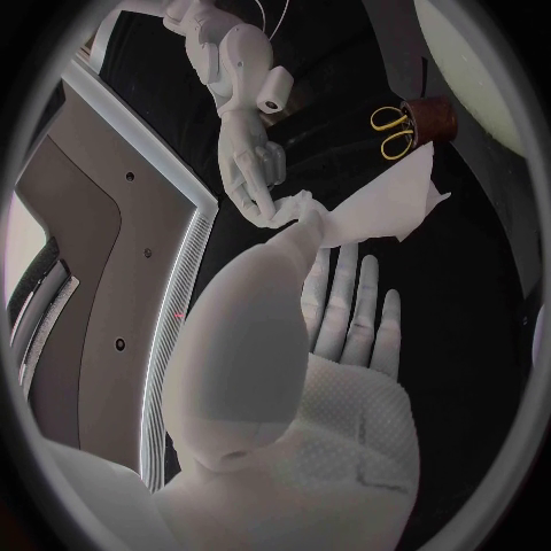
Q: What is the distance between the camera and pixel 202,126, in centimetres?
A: ~97.3 cm.
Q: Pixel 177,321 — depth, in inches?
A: ~40.2 in.
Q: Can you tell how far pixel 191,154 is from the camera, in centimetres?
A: ~117.0 cm.
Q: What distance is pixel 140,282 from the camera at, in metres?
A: ~0.860 m.
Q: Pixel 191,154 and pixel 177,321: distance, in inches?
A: ~47.8 in.
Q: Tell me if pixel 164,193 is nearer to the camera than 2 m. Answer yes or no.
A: Yes.
